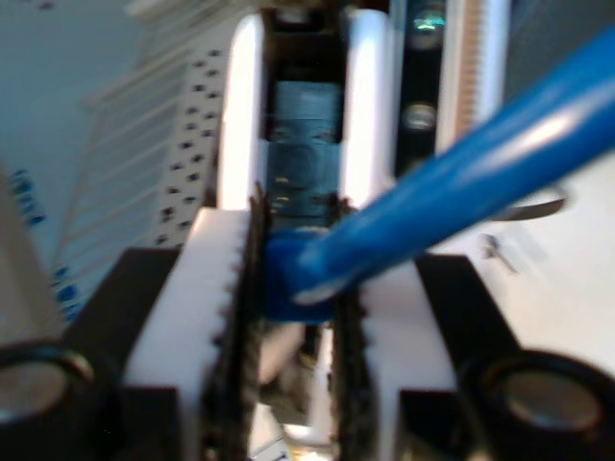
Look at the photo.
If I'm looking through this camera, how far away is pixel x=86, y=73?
That's 2.93 meters.
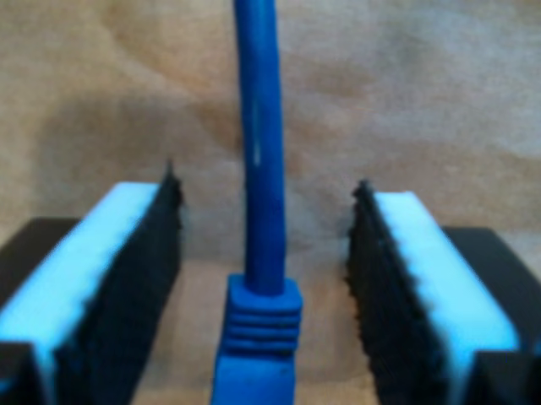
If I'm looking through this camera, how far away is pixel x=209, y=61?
That's 0.10 meters.
